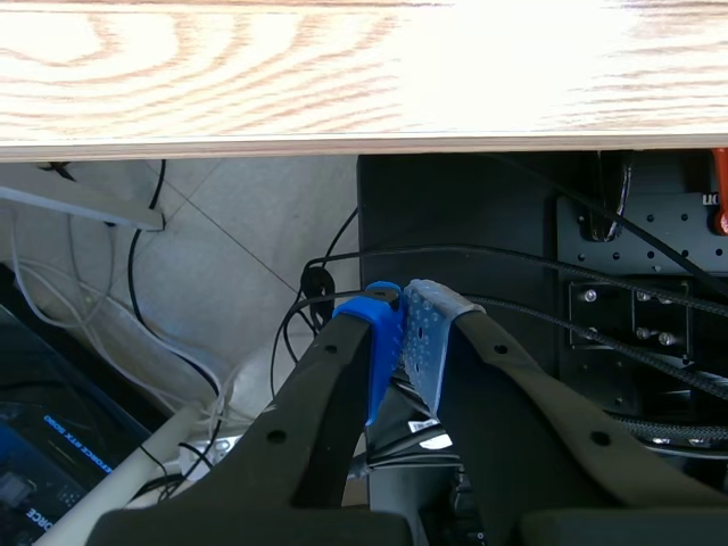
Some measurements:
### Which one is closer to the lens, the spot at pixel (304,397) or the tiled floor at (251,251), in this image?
the spot at pixel (304,397)

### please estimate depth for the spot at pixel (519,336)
approx. 37.5cm

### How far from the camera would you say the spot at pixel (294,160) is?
approx. 84.1cm

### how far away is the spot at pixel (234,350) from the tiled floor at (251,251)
approx. 19.2cm

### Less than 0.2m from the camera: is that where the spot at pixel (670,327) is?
no

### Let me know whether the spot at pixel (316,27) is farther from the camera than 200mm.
no

